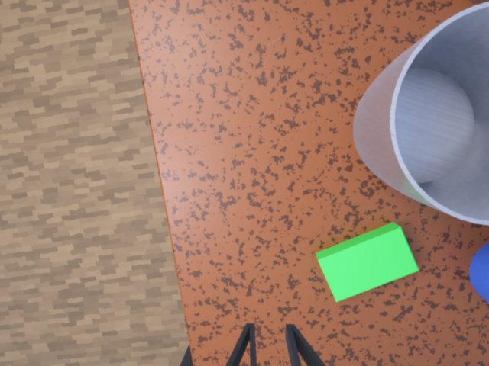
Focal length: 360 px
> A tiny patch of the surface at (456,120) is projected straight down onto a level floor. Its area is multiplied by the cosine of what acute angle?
0 degrees
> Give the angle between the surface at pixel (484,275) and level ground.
87 degrees
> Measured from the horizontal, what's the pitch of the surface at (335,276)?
0 degrees
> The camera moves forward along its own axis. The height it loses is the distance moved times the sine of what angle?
82 degrees
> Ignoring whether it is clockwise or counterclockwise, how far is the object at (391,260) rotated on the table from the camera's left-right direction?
24 degrees
